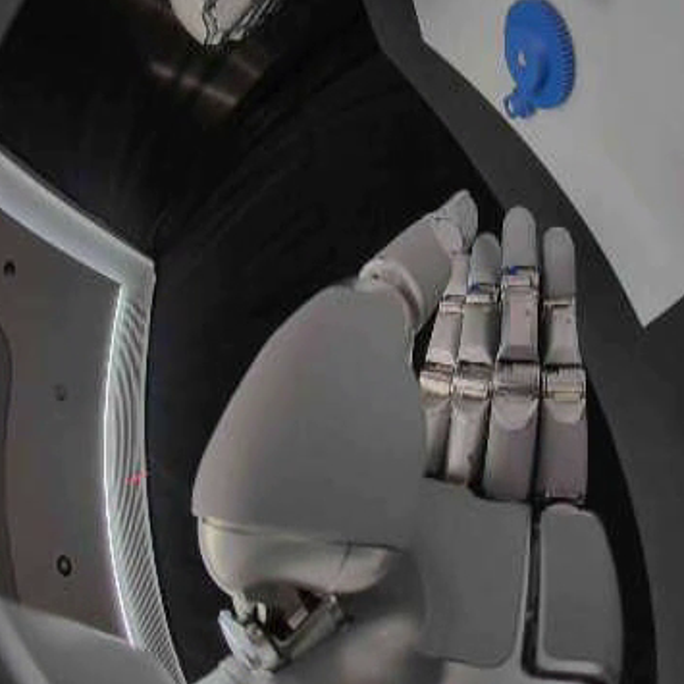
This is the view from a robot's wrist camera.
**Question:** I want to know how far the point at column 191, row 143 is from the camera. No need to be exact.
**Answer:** 46 inches

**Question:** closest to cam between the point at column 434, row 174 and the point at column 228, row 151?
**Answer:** The point at column 434, row 174

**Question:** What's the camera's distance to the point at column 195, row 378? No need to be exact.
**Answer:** 46 inches

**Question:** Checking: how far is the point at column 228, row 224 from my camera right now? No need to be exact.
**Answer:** 48 inches

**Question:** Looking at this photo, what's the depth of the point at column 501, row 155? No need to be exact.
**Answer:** 9 inches

